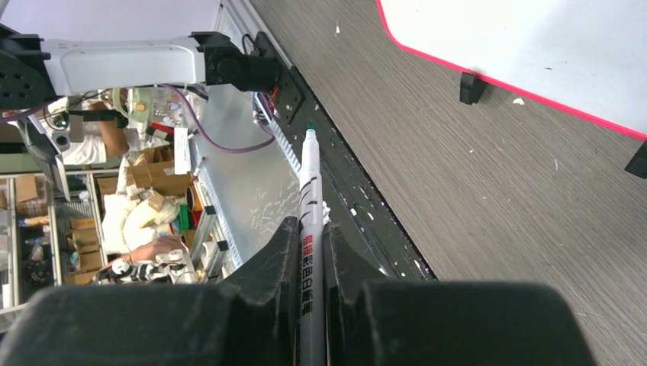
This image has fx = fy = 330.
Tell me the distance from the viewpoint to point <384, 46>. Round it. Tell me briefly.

The photo places point <384, 46> at a depth of 41cm.

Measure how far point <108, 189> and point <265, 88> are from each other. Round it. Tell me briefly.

Measured point to point, point <108, 189> and point <265, 88> are 401cm apart.

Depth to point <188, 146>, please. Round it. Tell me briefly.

Along the camera's viewing axis, point <188, 146> is 103cm out.

